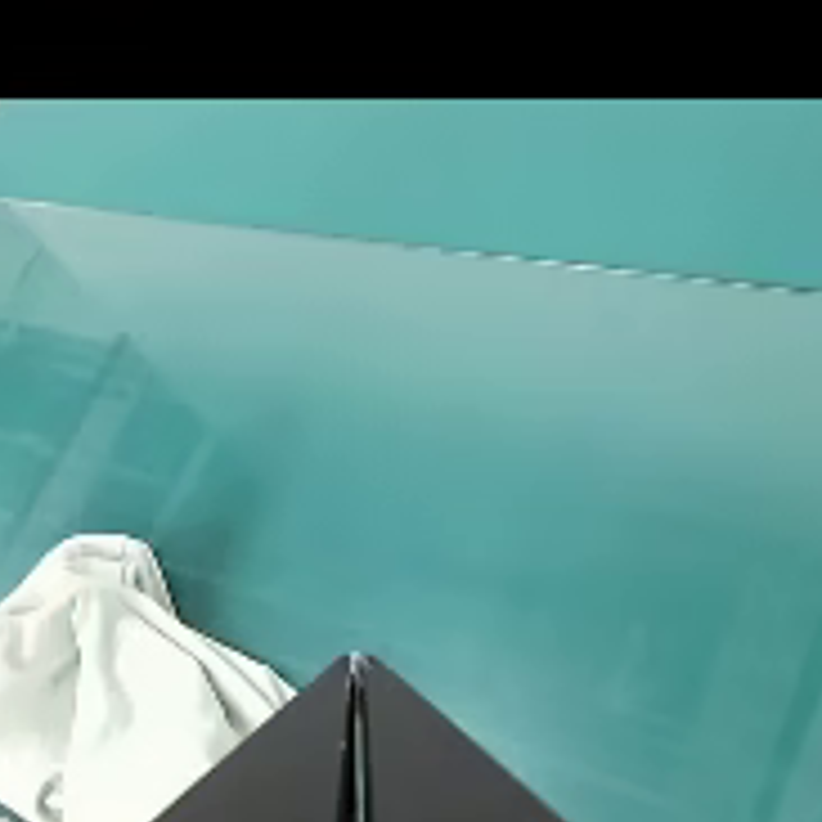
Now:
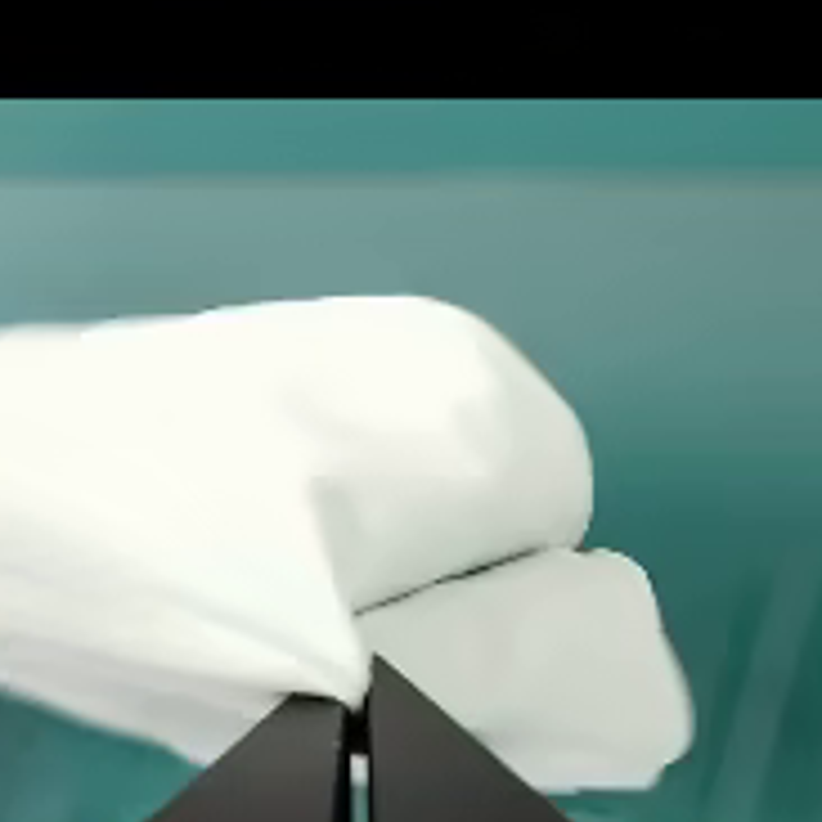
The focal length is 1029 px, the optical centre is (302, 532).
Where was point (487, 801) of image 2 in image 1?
on the gripper
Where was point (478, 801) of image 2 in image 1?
on the gripper
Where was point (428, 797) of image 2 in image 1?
on the gripper
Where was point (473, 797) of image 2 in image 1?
on the gripper
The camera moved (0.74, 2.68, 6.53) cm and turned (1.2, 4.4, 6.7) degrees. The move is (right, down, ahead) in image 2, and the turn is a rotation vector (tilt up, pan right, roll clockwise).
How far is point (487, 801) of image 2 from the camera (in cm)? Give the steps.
Same point in image 1: it moves with the camera, so can't triangulate
Depth ≈ 11.3 cm
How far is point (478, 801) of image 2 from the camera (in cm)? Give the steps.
Same point in image 1: it moves with the camera, so can't triangulate
Depth ≈ 11.3 cm
